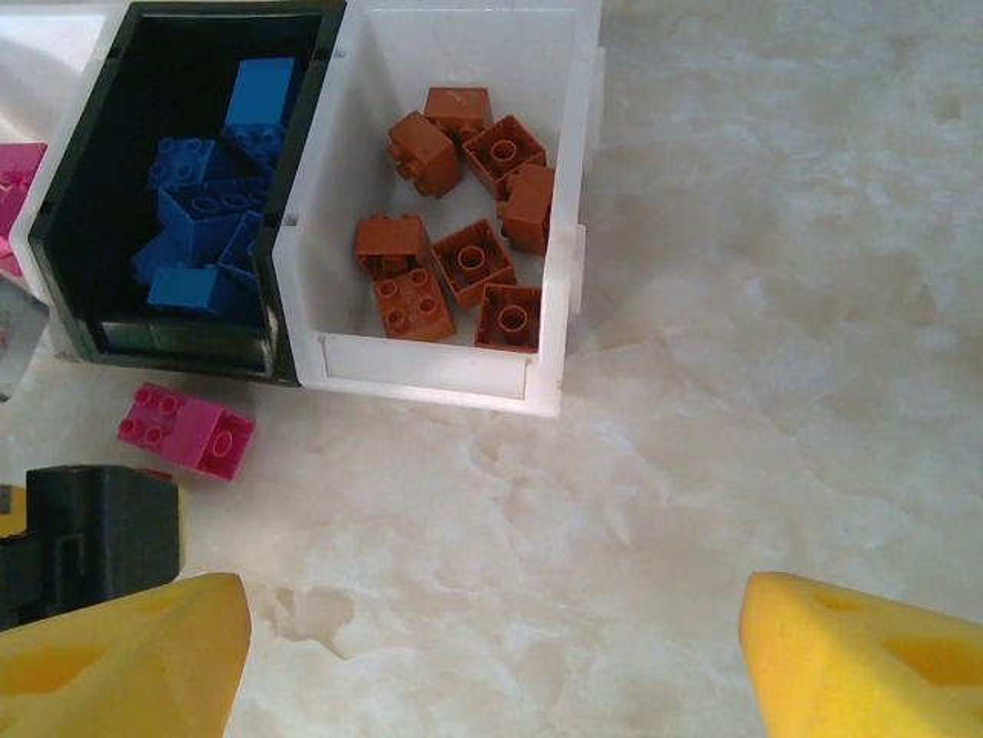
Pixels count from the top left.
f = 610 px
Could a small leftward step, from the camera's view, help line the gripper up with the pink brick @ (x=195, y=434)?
Yes
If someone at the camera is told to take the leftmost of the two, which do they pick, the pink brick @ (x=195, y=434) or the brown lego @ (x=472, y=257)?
The pink brick
